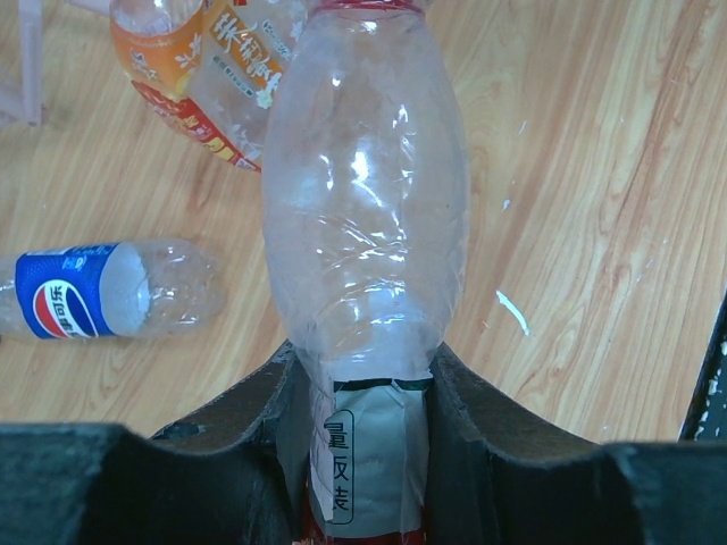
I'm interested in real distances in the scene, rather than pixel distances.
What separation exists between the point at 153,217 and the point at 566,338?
1.035 ft

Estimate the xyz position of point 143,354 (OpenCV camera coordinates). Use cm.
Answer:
(-16.5, 6.2, 37.1)

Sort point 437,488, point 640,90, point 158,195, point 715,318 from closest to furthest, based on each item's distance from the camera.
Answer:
point 437,488
point 715,318
point 640,90
point 158,195

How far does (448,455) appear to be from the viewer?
3.25 inches

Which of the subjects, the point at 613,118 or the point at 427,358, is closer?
the point at 427,358

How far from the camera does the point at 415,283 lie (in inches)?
3.96

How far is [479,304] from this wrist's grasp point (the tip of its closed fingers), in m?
0.18

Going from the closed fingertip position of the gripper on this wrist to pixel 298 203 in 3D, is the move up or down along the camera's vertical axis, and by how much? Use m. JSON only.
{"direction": "up", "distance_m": 0.033}

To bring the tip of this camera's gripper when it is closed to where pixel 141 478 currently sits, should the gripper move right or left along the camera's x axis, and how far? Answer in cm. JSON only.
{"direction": "left", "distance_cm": 1.7}

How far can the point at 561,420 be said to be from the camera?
292mm

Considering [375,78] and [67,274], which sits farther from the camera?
[67,274]

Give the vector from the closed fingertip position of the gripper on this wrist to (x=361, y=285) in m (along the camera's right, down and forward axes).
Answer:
(-0.002, -0.016, -0.051)

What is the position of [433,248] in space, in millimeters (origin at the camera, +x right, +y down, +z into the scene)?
(15, -5, 103)

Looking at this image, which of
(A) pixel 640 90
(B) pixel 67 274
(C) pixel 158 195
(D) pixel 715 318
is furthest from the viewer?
(C) pixel 158 195

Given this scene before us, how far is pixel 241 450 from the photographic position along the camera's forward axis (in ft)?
0.20

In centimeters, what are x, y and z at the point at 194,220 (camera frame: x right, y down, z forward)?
(-13.0, -4.0, 38.0)

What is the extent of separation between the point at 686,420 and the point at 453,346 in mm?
139

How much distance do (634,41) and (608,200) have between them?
0.11 metres

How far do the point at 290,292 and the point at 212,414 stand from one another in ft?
0.11

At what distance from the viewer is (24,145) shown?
43.7 centimetres

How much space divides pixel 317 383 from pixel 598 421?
24.8 centimetres

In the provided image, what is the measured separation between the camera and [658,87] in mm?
312

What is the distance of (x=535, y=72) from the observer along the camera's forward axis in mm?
334

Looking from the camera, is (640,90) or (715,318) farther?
(640,90)

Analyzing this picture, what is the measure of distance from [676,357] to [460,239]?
0.796 ft

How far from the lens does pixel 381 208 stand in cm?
10.0

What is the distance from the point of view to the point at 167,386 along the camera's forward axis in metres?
0.36
